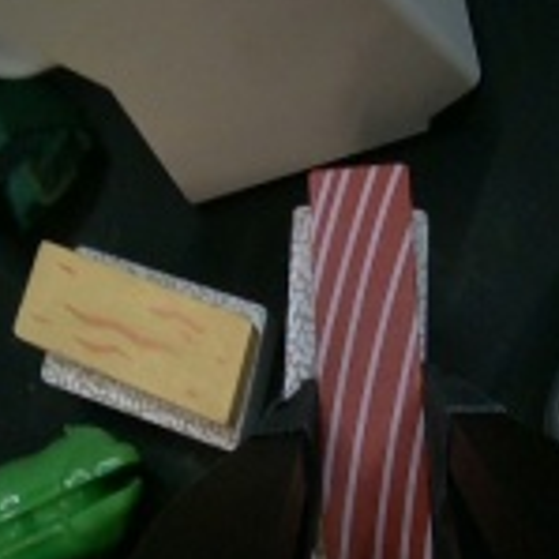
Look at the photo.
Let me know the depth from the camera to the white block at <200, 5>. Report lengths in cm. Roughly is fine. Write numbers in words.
fourteen centimetres

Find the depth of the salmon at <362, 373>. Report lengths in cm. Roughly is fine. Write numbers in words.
thirteen centimetres

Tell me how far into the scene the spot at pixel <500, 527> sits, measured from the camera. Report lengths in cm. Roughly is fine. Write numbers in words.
eight centimetres

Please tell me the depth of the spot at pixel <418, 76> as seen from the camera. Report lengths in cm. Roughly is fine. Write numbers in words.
eighteen centimetres

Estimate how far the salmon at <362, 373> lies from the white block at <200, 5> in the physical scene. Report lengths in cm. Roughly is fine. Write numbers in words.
seven centimetres

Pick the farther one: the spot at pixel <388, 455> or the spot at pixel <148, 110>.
the spot at pixel <148, 110>

